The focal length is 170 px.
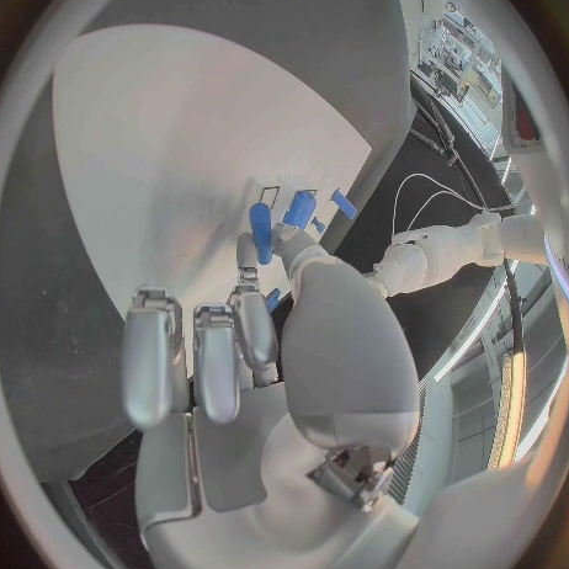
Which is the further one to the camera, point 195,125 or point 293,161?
point 293,161

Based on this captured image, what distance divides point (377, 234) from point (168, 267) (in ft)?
2.673

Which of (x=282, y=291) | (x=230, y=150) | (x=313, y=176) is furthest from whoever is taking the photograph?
(x=282, y=291)

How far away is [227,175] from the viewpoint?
95mm

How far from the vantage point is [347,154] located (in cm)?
19.9

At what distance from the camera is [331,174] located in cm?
20.4

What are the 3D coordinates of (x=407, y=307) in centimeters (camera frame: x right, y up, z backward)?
(76.2, -11.0, -87.3)

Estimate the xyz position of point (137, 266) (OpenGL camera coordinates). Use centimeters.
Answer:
(-9.1, 0.9, -7.9)

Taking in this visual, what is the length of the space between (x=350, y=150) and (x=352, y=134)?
24 millimetres

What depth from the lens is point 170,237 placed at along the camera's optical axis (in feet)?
0.293

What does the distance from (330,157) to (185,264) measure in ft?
0.587

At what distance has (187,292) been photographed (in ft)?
0.445

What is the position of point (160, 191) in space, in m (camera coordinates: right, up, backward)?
(-0.064, 0.039, -0.067)

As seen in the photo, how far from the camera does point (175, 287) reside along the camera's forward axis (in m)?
0.119

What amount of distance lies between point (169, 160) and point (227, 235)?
0.075 m

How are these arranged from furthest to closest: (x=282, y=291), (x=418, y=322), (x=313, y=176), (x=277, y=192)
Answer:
(x=418, y=322)
(x=282, y=291)
(x=313, y=176)
(x=277, y=192)

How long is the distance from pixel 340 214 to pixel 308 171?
0.896 feet

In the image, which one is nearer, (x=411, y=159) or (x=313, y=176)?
(x=313, y=176)

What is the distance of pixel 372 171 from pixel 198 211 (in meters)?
0.447

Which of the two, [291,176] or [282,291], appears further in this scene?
[282,291]

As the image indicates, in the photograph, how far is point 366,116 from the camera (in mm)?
164

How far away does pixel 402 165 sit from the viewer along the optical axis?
520 mm

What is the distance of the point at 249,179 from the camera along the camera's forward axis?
11.1cm
